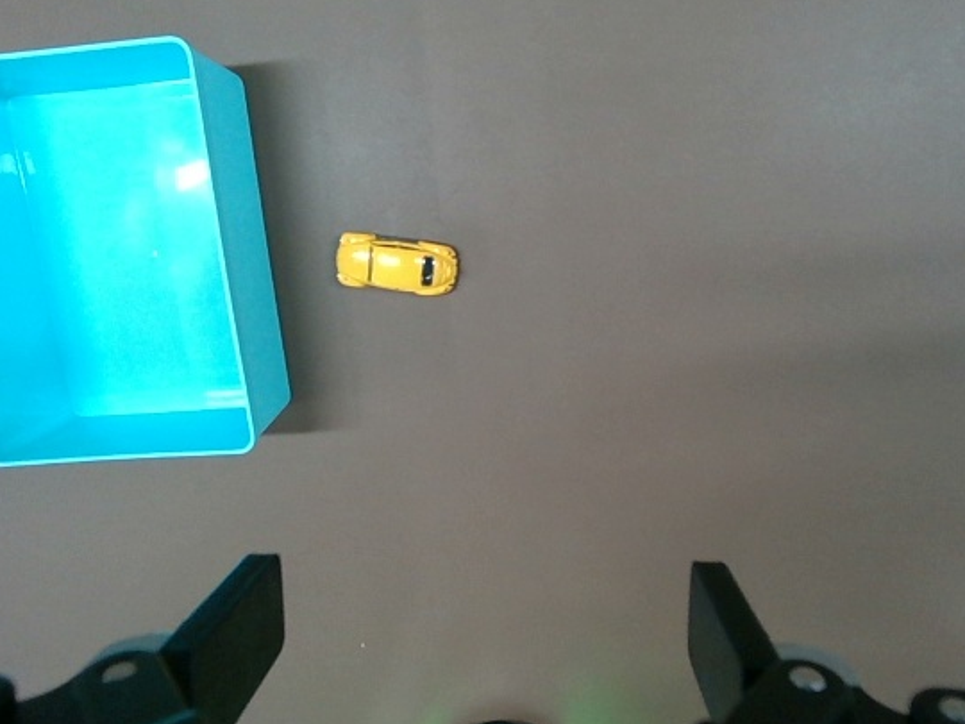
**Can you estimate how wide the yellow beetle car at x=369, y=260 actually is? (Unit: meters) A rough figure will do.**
0.05 m

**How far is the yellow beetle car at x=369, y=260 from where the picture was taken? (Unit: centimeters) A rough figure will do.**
60 cm

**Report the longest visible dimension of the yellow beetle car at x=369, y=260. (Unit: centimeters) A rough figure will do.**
11 cm

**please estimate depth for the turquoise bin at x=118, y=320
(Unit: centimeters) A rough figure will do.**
64 cm

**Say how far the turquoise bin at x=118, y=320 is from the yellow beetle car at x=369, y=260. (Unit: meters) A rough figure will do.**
0.25 m

